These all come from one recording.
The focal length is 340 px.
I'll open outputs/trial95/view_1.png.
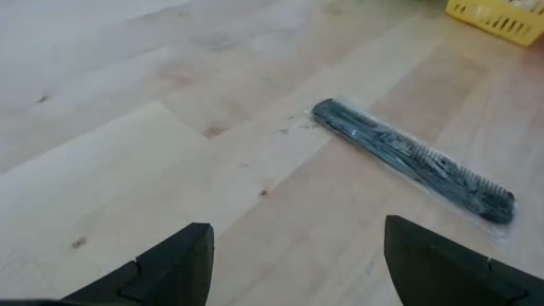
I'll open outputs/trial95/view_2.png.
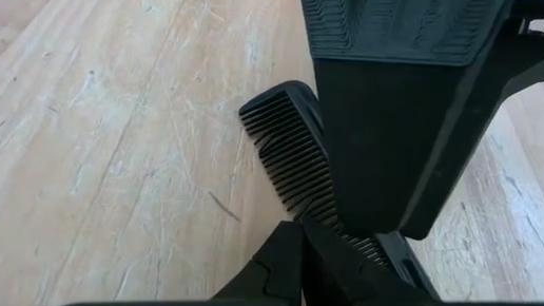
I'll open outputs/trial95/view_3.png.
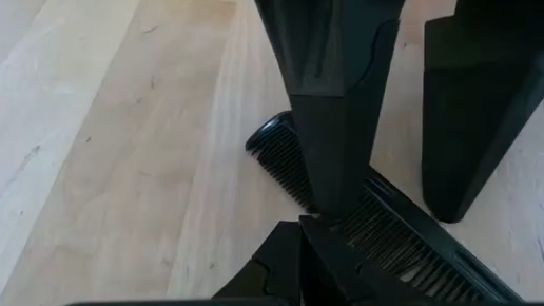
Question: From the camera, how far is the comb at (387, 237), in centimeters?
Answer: 10.2

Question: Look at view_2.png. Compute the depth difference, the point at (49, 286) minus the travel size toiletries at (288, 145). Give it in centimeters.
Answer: -3.3

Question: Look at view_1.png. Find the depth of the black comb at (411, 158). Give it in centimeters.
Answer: 20.2

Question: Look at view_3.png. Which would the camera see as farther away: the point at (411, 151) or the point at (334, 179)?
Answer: point at (411, 151)

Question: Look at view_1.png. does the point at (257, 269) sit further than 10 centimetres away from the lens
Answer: yes

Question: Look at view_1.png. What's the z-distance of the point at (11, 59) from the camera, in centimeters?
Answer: 21.2

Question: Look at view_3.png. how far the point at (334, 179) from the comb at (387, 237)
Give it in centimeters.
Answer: 2.5

